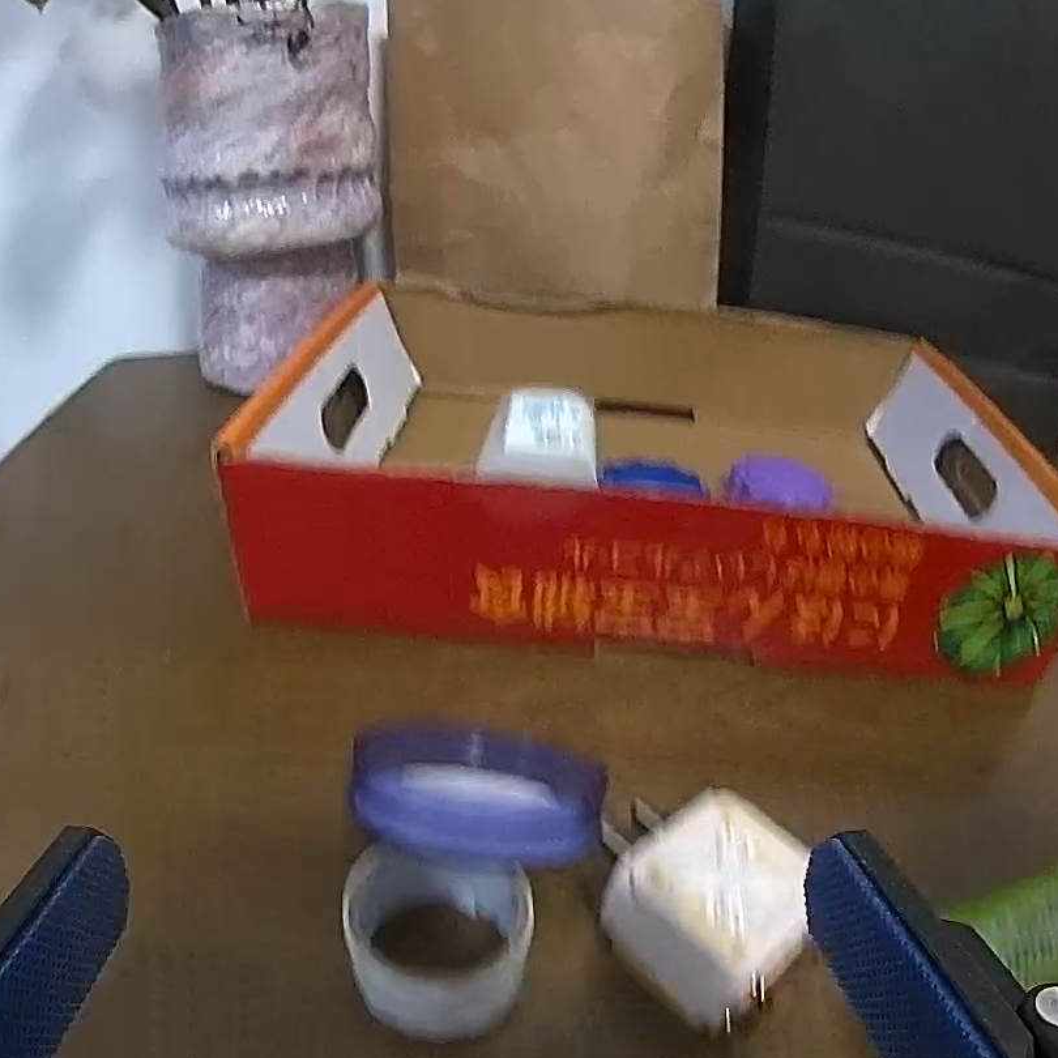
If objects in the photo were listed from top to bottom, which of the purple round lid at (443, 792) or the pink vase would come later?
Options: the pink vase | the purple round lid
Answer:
the purple round lid
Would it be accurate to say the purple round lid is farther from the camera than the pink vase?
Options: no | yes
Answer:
no
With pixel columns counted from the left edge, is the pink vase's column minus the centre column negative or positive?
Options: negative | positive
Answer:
negative
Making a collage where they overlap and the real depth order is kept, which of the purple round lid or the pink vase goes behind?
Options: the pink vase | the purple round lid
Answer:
the pink vase
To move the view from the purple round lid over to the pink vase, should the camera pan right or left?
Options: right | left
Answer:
left
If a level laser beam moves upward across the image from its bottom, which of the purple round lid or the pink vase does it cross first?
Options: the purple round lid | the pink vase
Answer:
the purple round lid
